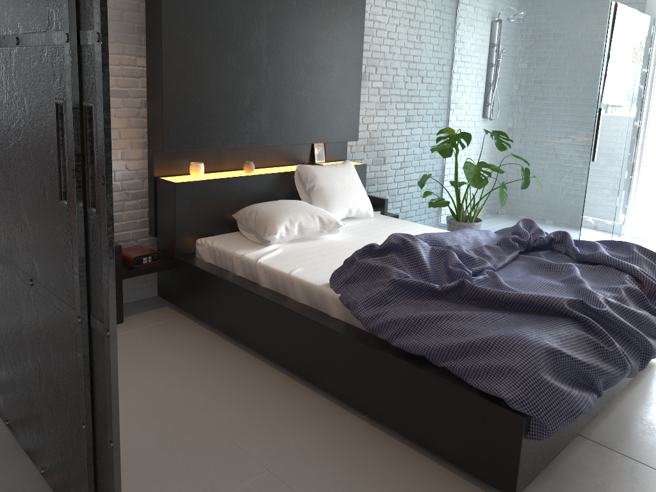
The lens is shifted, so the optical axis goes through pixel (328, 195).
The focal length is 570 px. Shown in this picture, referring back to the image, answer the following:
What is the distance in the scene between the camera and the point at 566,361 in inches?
76.5

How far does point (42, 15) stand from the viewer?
1.49 m

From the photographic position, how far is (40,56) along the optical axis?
1.54 metres

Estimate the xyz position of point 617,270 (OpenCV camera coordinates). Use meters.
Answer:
(1.31, 0.34, 2.56)

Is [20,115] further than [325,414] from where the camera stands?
No

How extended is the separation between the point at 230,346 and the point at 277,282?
46cm

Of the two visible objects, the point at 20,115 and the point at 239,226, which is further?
the point at 239,226

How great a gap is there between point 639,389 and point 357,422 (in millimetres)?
1402

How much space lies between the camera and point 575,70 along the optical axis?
4.68 m

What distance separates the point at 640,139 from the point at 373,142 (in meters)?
2.72

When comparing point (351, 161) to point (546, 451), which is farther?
point (351, 161)

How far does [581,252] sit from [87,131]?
95.3 inches

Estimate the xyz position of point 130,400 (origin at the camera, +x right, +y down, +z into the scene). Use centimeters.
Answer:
(-84, 87, 240)

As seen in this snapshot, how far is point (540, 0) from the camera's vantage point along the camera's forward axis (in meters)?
4.83

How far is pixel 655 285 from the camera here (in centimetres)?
245

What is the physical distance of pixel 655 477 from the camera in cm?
207

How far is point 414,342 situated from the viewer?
2.16 meters

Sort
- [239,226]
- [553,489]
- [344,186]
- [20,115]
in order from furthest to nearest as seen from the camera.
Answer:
1. [344,186]
2. [239,226]
3. [553,489]
4. [20,115]

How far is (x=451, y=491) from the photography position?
1.95 metres

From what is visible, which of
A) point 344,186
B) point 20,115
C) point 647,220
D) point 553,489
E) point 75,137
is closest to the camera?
point 75,137

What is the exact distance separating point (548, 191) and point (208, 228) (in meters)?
3.07

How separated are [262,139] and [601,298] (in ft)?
7.44

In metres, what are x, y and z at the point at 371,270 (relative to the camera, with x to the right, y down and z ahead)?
(0.19, 0.33, 2.51)
